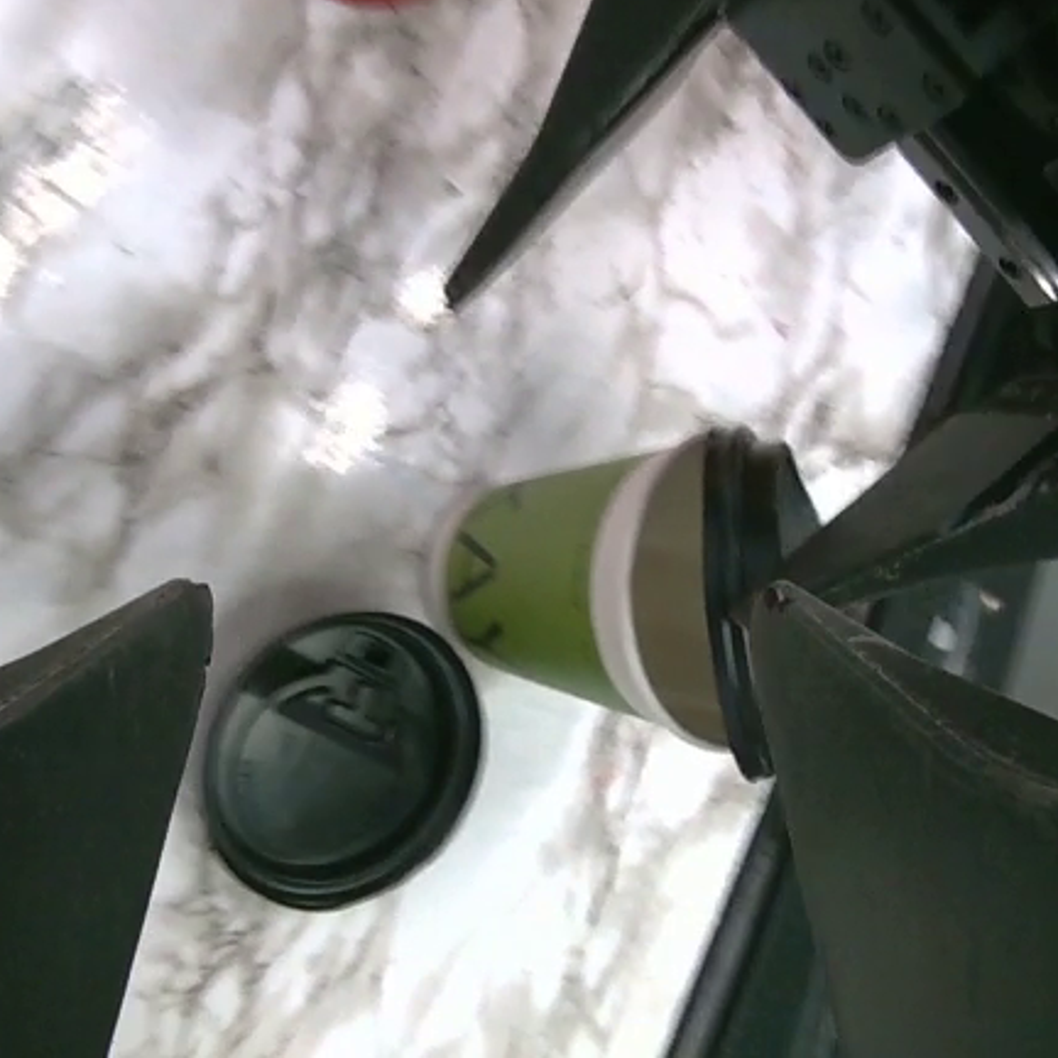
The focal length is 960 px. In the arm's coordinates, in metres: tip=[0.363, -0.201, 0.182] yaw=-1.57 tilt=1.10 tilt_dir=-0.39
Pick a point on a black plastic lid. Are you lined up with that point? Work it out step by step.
Black plastic lid: at (346, 733)
Spot straight below the gripper: (165, 589)
Offset right in the image ≈ 0.056 m
Offset up in the image ≈ -0.046 m
Image right, in the arm's axes = (cos(yaw), sin(yaw)) = (cos(-1.57), sin(-1.57)) = (0.001, -1.000)
Image up, in the arm's axes = (-sin(yaw), cos(yaw)) = (1.000, 0.001)
Move = offset right × image right + offset up × image up = 0.056 × (0.001, -1.000) + (-0.046) × (1.000, 0.001) = (-0.046, -0.056) m
Goal = tip + move = (0.363, -0.201) + (-0.046, -0.056) = (0.317, -0.257) m
Length of the move = √((-0.046)² + (-0.056)²) = 0.072 m
Lined up (within 0.02 m)? 0.072 ≥ 0.02, so no
